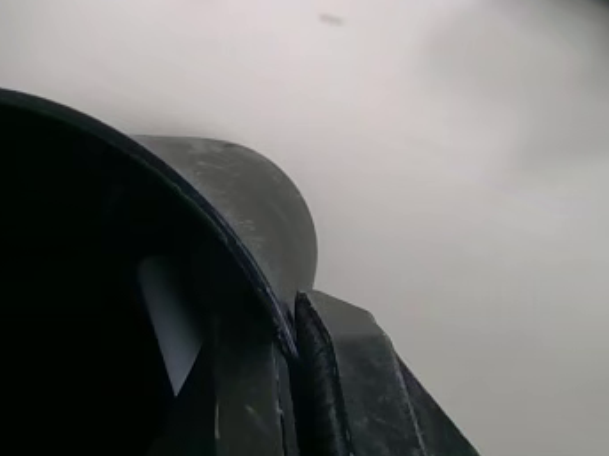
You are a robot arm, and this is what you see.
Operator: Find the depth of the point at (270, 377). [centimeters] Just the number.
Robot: 7.0
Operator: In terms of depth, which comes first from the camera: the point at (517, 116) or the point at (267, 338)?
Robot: point at (267, 338)
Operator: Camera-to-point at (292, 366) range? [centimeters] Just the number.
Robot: 7.6
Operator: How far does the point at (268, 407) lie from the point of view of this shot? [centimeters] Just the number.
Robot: 6.6
